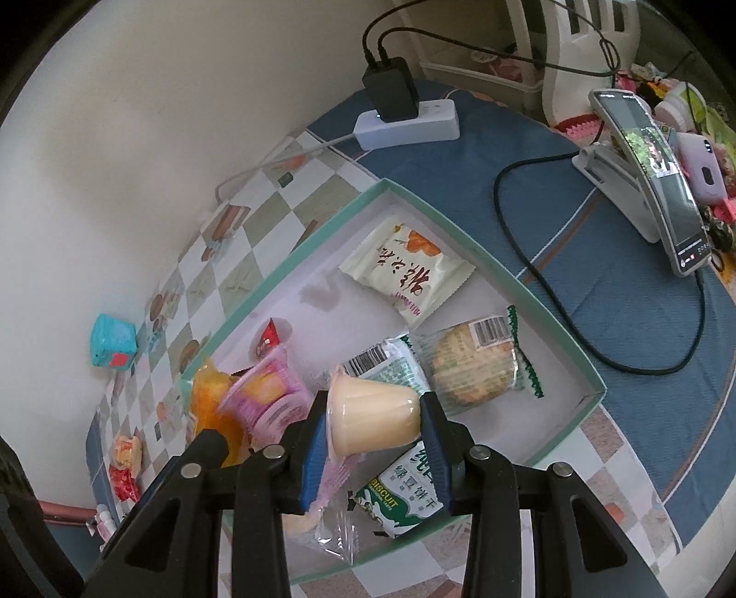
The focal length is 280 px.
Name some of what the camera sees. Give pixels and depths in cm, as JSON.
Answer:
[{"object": "green-rimmed tray", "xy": [505, 281], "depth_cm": 16.5}, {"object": "pale jelly cup", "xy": [372, 416], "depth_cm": 11.1}]

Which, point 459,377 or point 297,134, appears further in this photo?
point 297,134

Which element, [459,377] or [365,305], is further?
[365,305]

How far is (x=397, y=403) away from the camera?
0.379 ft

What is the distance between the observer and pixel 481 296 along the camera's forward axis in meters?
0.185

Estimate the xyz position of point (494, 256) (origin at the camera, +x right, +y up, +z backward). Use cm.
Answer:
(9.0, 5.0, -19.2)

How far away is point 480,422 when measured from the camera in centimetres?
16.2

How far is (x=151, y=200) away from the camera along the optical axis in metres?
0.297

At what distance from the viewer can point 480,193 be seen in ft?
0.694

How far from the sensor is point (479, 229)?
0.203 metres

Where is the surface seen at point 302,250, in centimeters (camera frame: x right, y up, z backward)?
(-6.0, 6.3, -23.1)

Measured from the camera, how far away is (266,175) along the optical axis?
13.28 inches

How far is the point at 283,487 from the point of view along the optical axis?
6.6cm

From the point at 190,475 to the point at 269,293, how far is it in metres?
0.202

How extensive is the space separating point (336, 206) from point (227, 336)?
16.8 cm

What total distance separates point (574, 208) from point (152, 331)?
1.882 ft

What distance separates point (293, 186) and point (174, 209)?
21.1 cm

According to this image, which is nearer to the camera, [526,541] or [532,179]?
[526,541]
